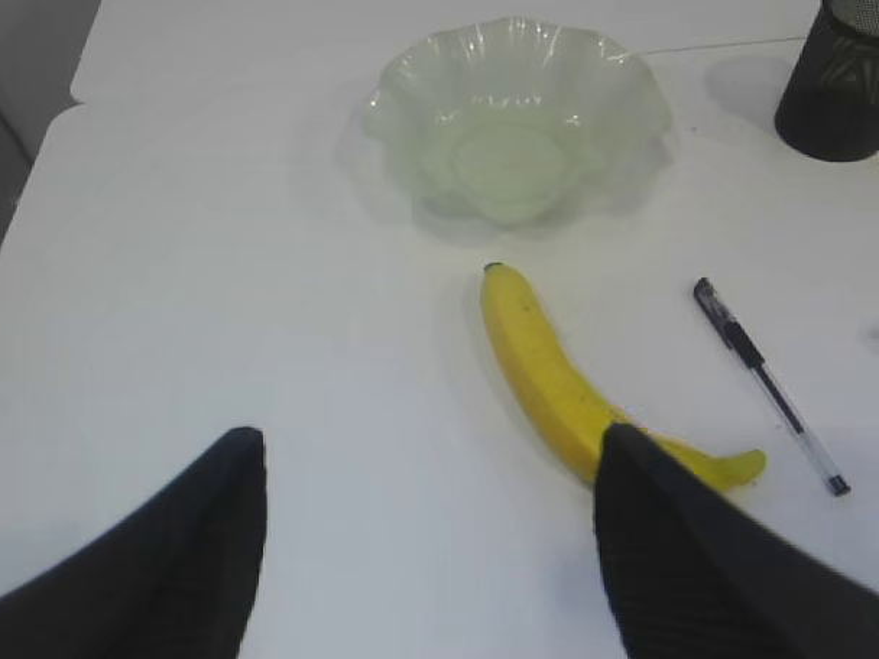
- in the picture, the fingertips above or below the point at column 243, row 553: Above
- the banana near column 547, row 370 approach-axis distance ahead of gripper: 254 mm
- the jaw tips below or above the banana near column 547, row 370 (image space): Below
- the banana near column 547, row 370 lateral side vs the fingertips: Right
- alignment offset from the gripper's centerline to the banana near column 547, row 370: Right 69 mm, down 113 mm
